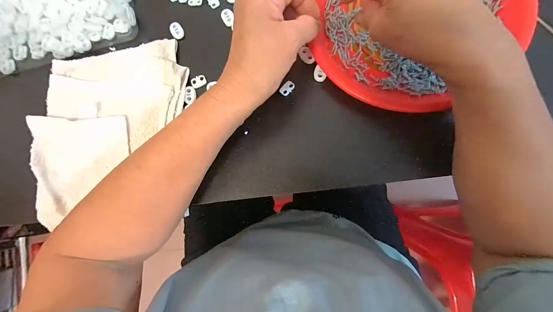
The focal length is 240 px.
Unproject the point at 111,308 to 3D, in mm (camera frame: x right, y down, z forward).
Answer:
(-140, 129, 207)

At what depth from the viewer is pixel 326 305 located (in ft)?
0.704

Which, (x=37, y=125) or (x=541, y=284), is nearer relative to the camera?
(x=541, y=284)

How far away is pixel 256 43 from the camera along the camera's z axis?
0.648 ft

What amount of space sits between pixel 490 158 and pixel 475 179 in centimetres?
2.5

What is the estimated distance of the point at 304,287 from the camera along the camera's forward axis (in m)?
0.232

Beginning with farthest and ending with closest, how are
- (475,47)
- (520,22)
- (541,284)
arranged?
(520,22) > (541,284) > (475,47)

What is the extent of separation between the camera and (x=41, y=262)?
213 millimetres

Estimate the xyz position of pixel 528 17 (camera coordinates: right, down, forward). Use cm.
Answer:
(25.7, -14.1, 24.8)

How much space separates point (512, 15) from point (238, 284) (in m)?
0.400

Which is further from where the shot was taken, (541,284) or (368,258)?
(368,258)

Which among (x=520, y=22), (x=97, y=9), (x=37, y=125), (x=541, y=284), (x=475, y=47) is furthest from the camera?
(x=97, y=9)

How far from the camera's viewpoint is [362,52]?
0.284 metres

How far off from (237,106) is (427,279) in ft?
2.192

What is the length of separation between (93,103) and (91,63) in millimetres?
57

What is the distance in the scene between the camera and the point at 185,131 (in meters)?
0.221

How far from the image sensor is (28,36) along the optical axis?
13.12 inches

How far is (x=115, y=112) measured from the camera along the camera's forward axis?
296mm

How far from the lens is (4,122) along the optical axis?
0.358 metres

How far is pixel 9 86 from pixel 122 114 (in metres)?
0.208

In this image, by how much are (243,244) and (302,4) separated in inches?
11.69

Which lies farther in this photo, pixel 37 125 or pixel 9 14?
pixel 9 14

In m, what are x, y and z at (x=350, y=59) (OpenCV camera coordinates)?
(0.086, -0.112, 0.284)
